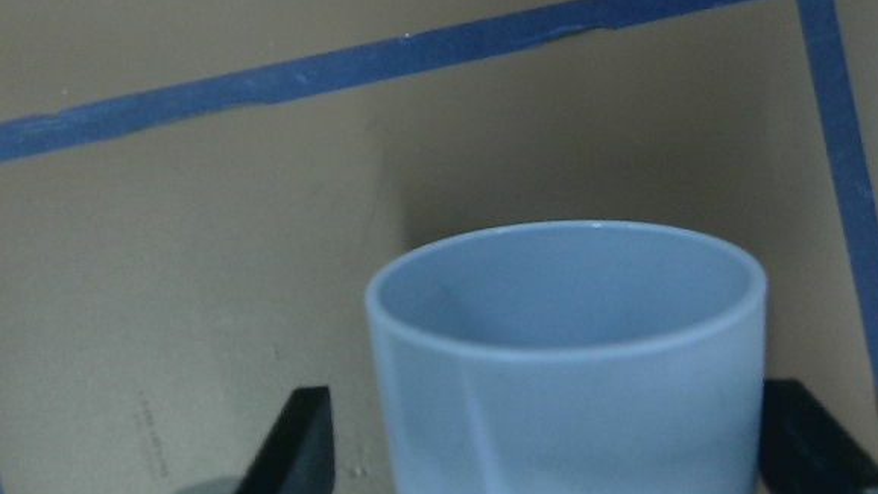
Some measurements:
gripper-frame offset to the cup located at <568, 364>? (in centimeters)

right 0.2cm, up 2.6cm, back 4.0cm

